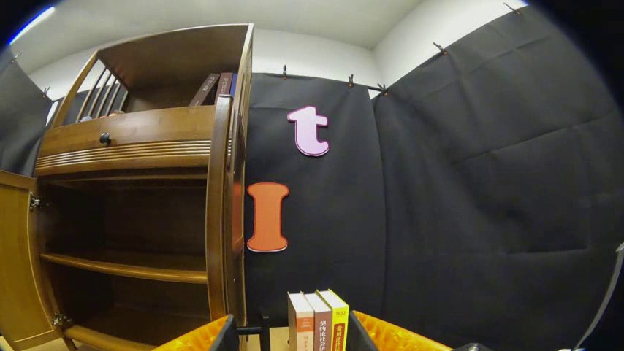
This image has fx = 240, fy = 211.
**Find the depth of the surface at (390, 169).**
about 43.6 inches

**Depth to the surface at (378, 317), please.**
about 34.7 inches

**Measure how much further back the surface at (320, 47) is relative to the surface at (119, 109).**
about 51.5 inches

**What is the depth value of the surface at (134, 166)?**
about 14.4 inches

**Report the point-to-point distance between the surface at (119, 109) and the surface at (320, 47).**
about 77.0 inches

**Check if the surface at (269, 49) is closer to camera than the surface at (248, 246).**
no

